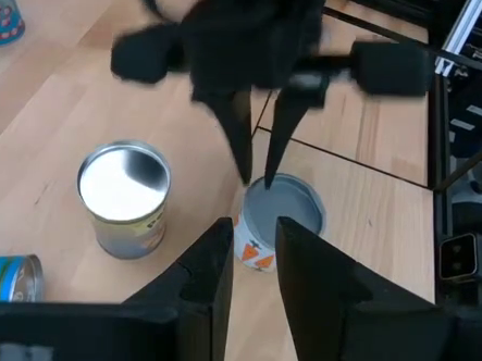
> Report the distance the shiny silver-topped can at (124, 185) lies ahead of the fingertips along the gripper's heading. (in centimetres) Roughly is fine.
14 centimetres.
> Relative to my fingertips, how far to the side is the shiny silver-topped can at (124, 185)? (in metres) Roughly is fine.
0.08 metres left.
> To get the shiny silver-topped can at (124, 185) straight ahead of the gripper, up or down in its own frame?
Down.
